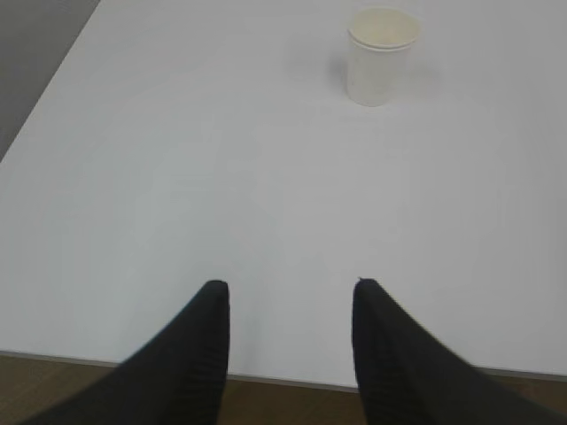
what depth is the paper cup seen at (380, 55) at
Estimated at 444 mm.
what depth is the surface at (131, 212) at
Estimated at 401 mm.
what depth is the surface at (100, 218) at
Estimated at 396 mm.
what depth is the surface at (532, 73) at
Estimated at 530 mm.
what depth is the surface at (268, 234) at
Estimated at 389 mm.
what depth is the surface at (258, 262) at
Estimated at 372 mm.
